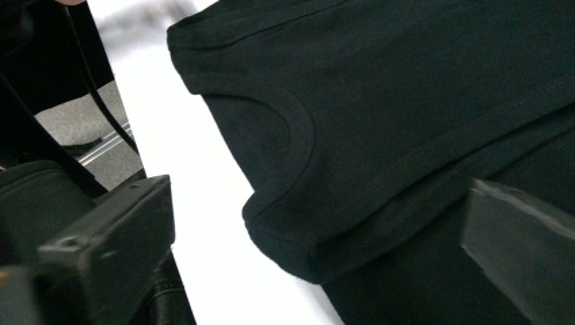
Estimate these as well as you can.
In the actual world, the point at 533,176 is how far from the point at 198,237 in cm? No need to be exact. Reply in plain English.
Just about 18cm.
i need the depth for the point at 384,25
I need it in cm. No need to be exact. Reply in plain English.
The camera is 22cm from the point at 384,25.
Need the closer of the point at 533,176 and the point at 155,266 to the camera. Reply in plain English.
The point at 155,266 is closer.
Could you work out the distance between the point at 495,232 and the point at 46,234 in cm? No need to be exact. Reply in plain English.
Around 29cm.
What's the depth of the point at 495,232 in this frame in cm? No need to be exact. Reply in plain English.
That's 8cm.
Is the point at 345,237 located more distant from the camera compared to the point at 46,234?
no
